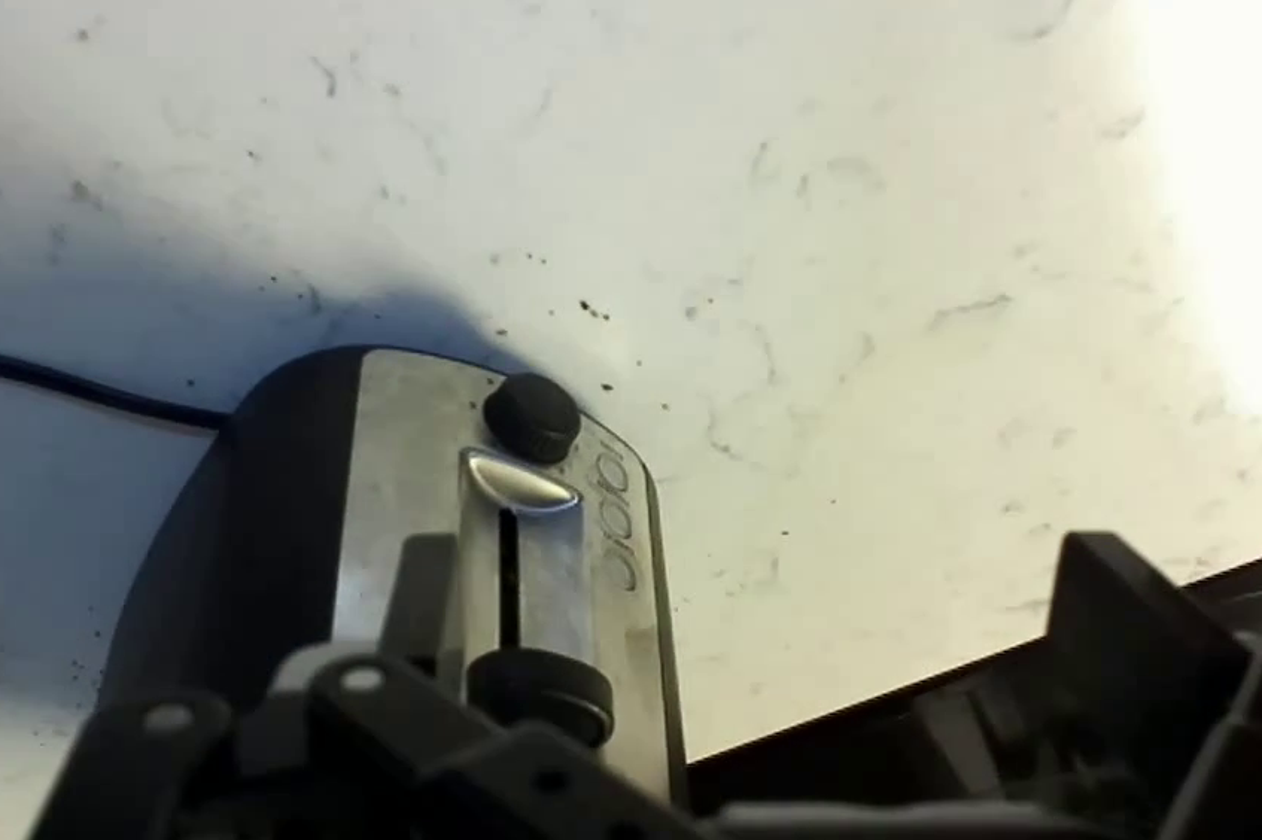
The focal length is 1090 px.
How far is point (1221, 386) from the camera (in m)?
0.381
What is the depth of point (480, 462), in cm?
31.0
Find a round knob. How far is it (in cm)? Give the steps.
Position in the image: (529, 408)
Edge pixels: (493, 391), (571, 443)
Apparent size = sqrt((571 - 493)**2 + (443 - 391)**2) = 94 px
Actual size ~ 2.7 cm
Distance from the camera = focal length * actual size / apparent size = 1090 * 2.7 / 94 = 31.3 cm
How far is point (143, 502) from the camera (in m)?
0.396
